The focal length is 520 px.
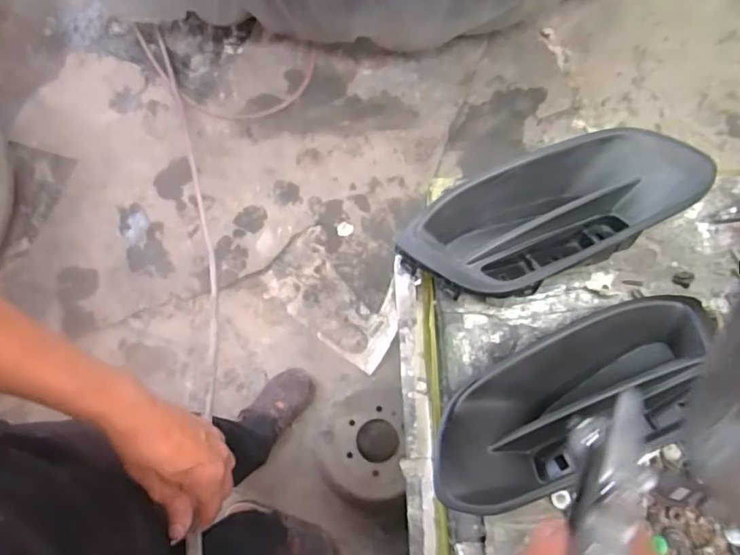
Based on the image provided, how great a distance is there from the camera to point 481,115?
58.24 inches

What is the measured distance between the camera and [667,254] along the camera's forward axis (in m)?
0.570

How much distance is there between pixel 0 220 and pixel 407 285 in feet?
3.876

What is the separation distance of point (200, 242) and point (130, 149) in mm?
367

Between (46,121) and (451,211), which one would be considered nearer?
(451,211)

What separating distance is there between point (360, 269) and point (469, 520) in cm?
93.0

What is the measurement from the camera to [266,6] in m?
1.406

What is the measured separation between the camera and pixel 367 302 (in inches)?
53.91

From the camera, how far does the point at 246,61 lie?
5.096 ft

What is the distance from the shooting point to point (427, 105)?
59.56 inches

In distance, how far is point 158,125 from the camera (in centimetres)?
152.1

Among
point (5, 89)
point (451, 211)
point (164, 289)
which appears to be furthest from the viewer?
point (5, 89)

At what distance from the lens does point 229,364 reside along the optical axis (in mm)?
1318

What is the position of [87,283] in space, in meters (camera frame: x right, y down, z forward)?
(-0.750, 0.015, 1.382)

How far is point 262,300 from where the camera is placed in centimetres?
135.3

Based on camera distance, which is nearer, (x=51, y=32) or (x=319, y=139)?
(x=319, y=139)

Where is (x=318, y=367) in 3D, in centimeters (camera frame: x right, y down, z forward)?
(-12.8, 22.2, 128.8)

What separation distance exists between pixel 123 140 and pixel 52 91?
10.59 inches

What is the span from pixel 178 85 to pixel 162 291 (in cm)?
63.0

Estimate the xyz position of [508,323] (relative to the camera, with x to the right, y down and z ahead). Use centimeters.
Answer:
(14.5, 4.9, 54.7)

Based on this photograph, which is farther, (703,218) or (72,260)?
(72,260)

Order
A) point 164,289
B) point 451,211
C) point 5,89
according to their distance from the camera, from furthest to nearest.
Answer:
1. point 5,89
2. point 164,289
3. point 451,211

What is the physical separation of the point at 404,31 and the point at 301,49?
33.2 centimetres
